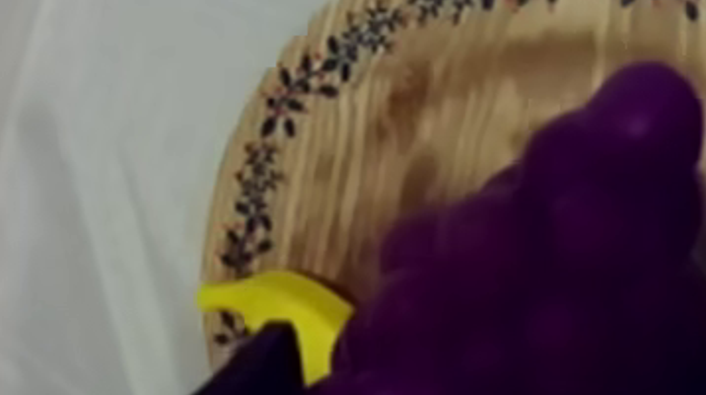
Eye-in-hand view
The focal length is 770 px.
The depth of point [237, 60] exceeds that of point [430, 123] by 4.9 centimeters.
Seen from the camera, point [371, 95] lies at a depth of 31.6 centimeters.
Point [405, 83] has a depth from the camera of 31.0 centimeters.
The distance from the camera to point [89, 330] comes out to 42.6 centimeters.
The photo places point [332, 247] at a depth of 33.4 centimeters.
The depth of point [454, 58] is 30.1 centimeters.
